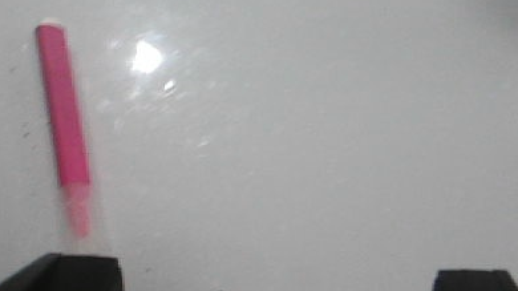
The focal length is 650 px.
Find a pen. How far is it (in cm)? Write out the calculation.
Position in the image: (67, 130)
Opposite edges: (50, 21), (83, 236)
Span in pixels = √((83 - 50)² + (236 - 21)²) = 218 px
Physical span ≈ 11.5 cm
Depth = focal length × physical span / span in pixels = 650 × 11.5 / 218 = 34.3 cm
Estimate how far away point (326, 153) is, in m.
0.333
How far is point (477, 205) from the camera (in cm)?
32.4
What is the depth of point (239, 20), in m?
0.360
